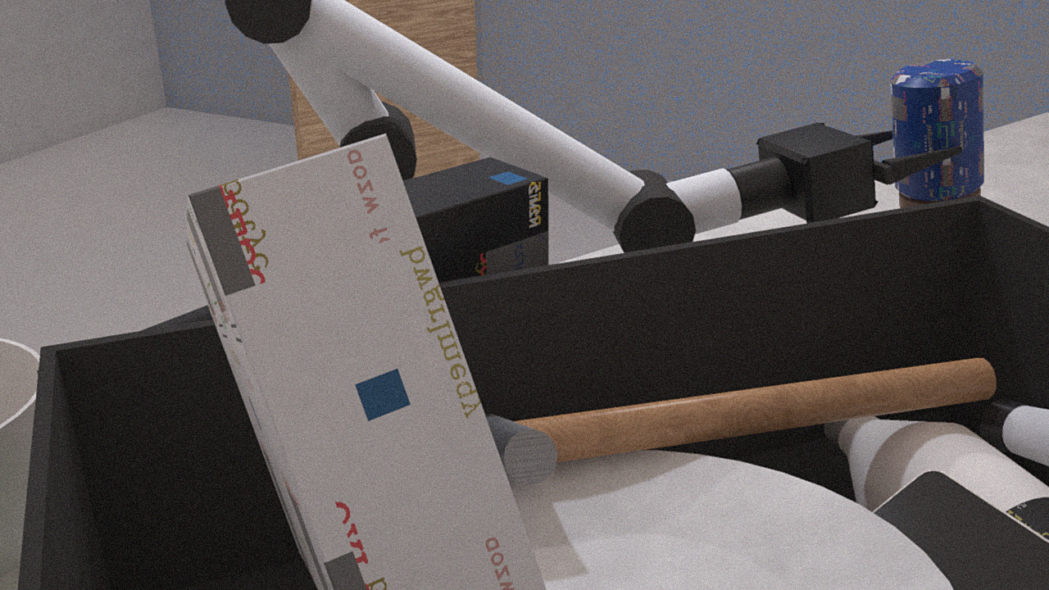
distance from camera to the box seen at (356, 377) (cm) = 31.3
camera distance difference the jar seen at (939, 123) vs the hammer seen at (732, 415) (cm) = 27.5
the point at (1014, 3) observed depth (cm) = 289.2
depth reading for the point at (900, 76) (cm) = 87.9
